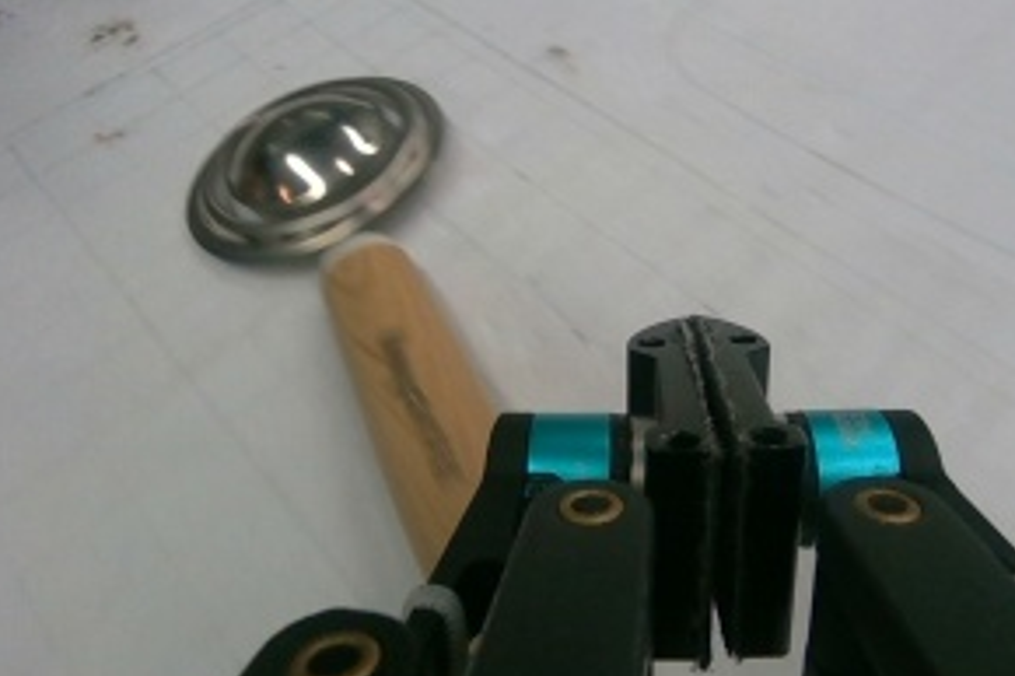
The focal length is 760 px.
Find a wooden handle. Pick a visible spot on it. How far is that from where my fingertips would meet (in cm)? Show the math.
Where the fingertips would meet: at (672, 400), depth ≈ 11.2 cm
Wooden handle: at (418, 390), depth ≈ 15.8 cm
Ahead = object depth - fingertip depth = 15.8 - 11.2 = 4.6 cm
Right of the fingertips ≈ -4.9 cm
Down from the fingertips ≈ 0.1 cm
Total distance = √(ahead² + right² + down²) = √(4.6² + (-4.9)² + 0.1²) = 6.7 cm
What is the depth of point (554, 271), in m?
0.184
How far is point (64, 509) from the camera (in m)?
0.160
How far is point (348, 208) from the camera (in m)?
0.201
